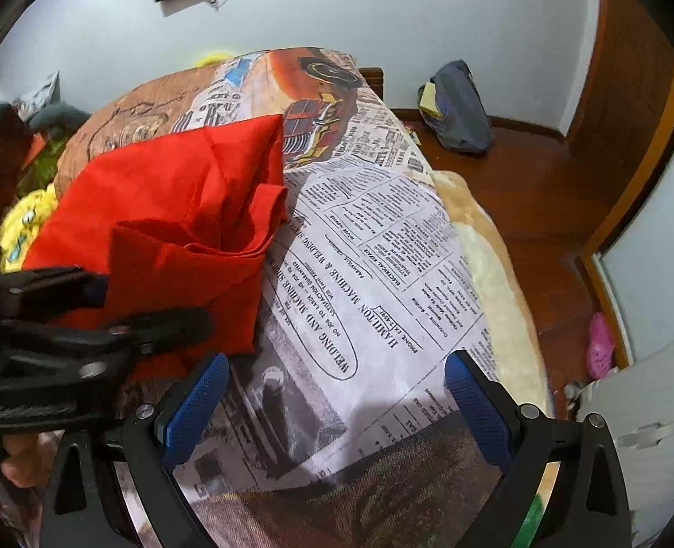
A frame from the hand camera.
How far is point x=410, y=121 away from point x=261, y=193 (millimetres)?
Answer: Roughly 1406 millimetres in a straight line.
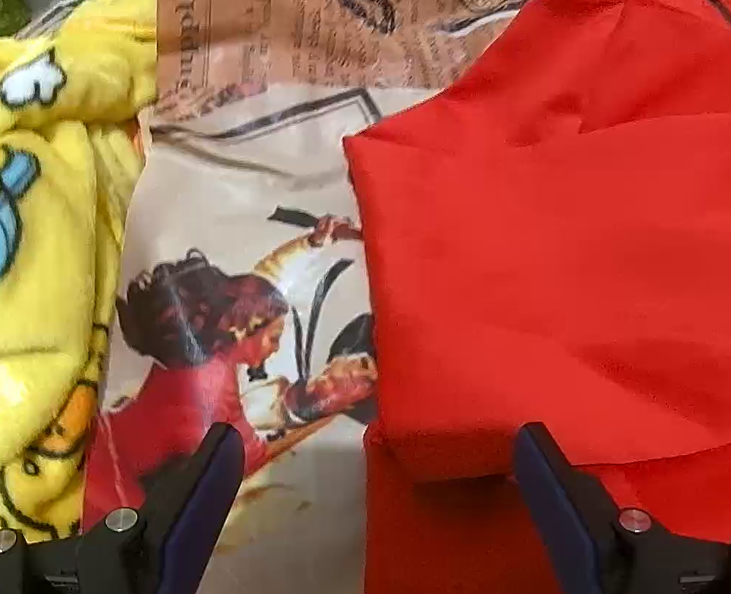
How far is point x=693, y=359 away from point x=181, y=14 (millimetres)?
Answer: Roughly 315 millimetres in a straight line.
